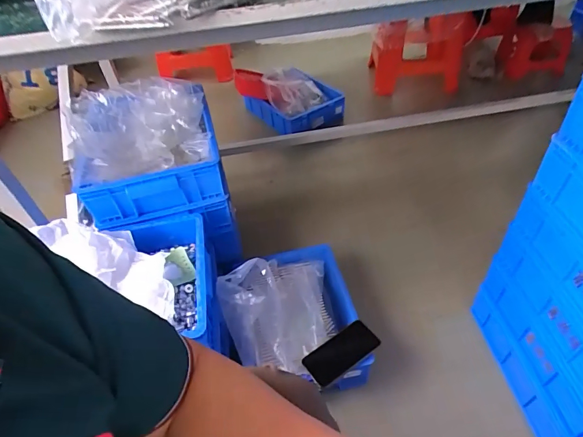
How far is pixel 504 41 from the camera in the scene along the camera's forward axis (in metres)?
1.826

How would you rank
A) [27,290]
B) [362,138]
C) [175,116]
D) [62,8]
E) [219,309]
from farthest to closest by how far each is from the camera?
[362,138] > [175,116] > [219,309] > [62,8] > [27,290]

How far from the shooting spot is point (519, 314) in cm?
76.2

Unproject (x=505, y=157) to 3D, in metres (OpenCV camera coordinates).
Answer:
(0.839, -0.238, 1.453)

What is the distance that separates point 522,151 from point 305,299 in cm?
114.6

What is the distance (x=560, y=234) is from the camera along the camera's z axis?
634 mm

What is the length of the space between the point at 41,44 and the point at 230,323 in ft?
1.920

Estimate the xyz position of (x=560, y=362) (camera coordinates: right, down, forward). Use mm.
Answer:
(487, 261, 671)

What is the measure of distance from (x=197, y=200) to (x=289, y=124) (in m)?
0.810

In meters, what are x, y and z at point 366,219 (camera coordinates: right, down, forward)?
(0.295, 0.003, 1.466)

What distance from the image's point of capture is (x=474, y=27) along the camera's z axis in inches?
65.67

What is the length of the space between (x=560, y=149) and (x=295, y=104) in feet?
3.415

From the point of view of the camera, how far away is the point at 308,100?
58.92 inches

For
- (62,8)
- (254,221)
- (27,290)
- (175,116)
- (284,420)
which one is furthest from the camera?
(254,221)

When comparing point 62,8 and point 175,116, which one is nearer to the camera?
point 62,8

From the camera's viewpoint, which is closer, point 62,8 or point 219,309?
point 62,8

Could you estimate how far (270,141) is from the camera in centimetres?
124.8

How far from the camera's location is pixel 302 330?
80.5 cm

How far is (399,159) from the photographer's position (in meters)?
1.368

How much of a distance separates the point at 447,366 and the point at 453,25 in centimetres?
147.1

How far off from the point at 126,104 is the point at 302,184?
2.141 feet

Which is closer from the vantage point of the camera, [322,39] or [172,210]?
[172,210]

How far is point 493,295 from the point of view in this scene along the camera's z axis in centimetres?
84.1
